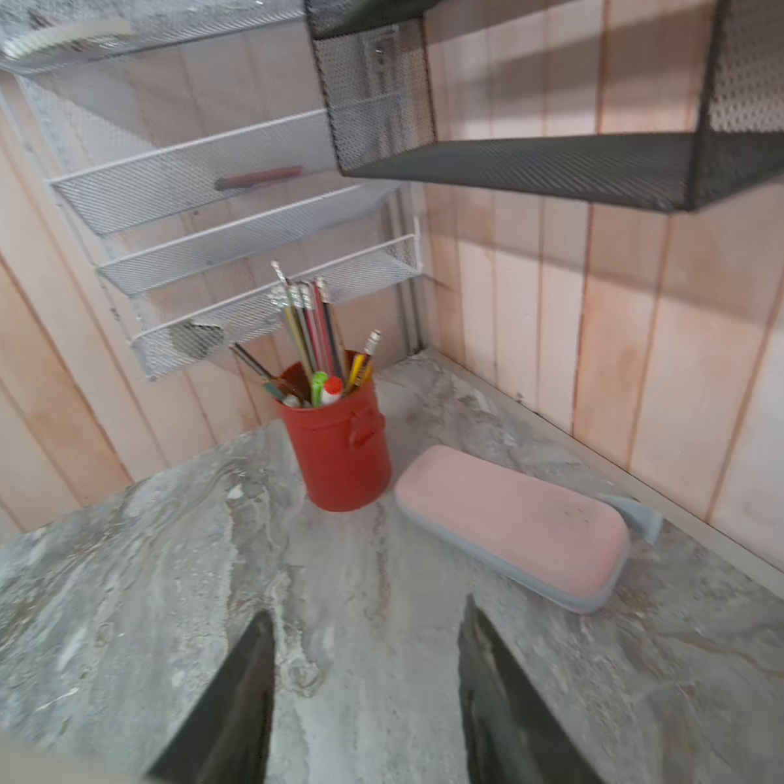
Input: Before grasping the pink case at (524,524), does the gripper need to go left?
Output: No.
Input: Does the red pencil cup at (338,434) appear on the left or right relative to the tool tip?
Output: Left.
Input: How far forward until the jaws are level with the pink case at (524,524)?
Output: About 185 millimetres.
Input: If we only count the gripper's forward direction, how far is the red pencil cup at (338,434) from the fingertips?
Output: About 260 millimetres.
